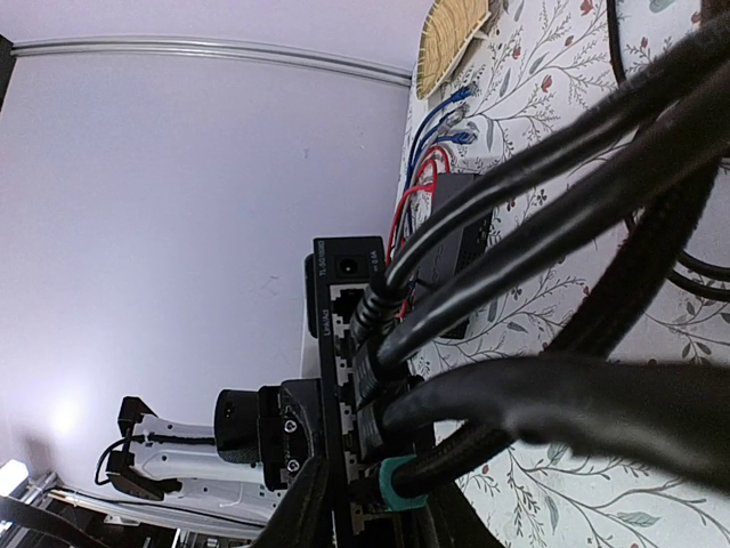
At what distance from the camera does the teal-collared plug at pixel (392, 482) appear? about 66 mm
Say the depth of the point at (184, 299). about 695 mm
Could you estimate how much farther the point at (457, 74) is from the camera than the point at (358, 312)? about 358 mm
